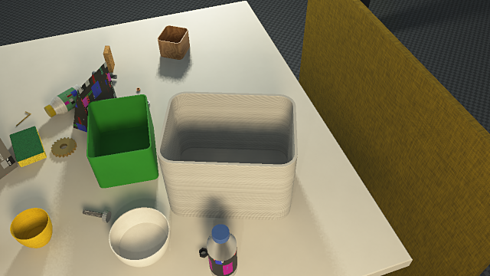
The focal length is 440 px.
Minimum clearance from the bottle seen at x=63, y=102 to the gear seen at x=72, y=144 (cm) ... 7.4
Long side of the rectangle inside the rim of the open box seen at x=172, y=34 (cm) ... 7.4
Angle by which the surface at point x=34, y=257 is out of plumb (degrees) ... 90
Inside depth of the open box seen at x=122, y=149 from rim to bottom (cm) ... 10.0
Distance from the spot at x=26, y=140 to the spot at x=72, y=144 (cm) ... 10.2
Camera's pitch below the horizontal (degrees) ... 48
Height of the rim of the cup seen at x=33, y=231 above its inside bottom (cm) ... 5.1
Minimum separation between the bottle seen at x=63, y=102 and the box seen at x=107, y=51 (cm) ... 10.9
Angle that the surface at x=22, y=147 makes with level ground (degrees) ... 0
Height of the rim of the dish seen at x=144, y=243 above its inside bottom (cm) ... 4.1
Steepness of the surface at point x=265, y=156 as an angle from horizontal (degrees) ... 0
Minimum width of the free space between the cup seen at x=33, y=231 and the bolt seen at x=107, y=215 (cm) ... 6.0
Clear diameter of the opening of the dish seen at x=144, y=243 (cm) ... 11.1
